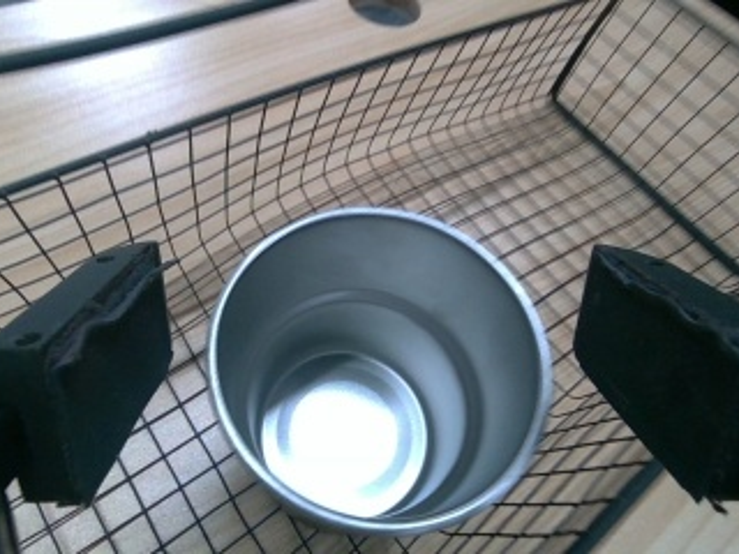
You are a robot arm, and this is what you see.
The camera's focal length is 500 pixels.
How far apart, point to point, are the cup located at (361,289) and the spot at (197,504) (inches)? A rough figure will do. It's about 4 inches.
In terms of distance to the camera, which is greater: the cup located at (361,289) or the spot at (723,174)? I think the spot at (723,174).
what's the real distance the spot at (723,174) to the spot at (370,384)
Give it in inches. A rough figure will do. Approximately 10 inches.
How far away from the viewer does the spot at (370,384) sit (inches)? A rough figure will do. Its depth is about 8 inches.
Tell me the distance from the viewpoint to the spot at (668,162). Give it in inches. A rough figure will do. Roughly 12 inches from the viewpoint.
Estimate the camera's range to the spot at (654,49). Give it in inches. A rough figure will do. About 14 inches.
